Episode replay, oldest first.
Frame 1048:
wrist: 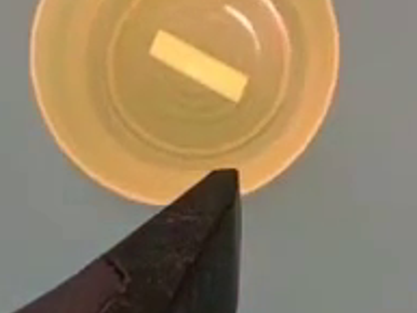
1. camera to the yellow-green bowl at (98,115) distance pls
In camera coordinates, the yellow-green bowl at (98,115) has a depth of 11.5 inches.
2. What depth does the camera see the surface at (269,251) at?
The camera is separated from the surface at (269,251) by 12.2 inches.
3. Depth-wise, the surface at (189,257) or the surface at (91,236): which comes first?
Of the surface at (189,257) and the surface at (91,236), the lower depth value goes to the surface at (189,257).
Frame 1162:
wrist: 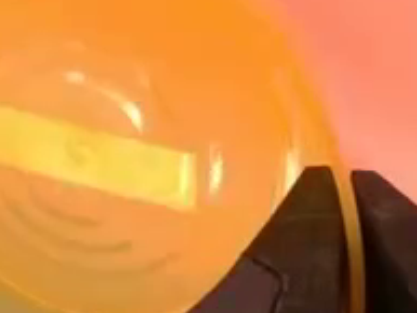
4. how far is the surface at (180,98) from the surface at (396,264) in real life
The surface at (396,264) and the surface at (180,98) are 2.8 inches apart.
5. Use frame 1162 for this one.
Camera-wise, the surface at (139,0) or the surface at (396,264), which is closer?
Comparing the surface at (139,0) and the surface at (396,264), the smaller distance from the camera belongs to the surface at (396,264).
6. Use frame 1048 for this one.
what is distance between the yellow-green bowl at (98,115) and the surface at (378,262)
Measured in 3D, the distance from the yellow-green bowl at (98,115) to the surface at (378,262) is 5.4 inches.
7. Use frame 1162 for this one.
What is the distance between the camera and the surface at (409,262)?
The camera sees the surface at (409,262) at a depth of 2.9 inches.
